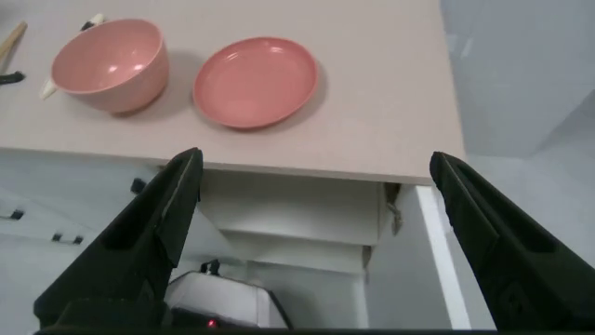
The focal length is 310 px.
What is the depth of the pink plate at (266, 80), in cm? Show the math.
Physical size ≈ 17.2 cm
Edge pixels: (194, 95), (316, 70)
Size in pixels = √((316 - 194)² + (95 - 70)²) = 125 px
Depth = focal length · physical size / size in pixels = 310 · 17.2 / 125 = 42.7 cm
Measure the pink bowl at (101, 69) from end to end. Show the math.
Physical size ≈ 14.2 cm
Edge pixels: (53, 79), (167, 56)
Size in pixels = √((167 - 53)² + (79 - 56)²) = 116 px
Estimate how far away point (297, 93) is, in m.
0.42
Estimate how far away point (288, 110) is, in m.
0.40
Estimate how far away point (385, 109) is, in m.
0.39
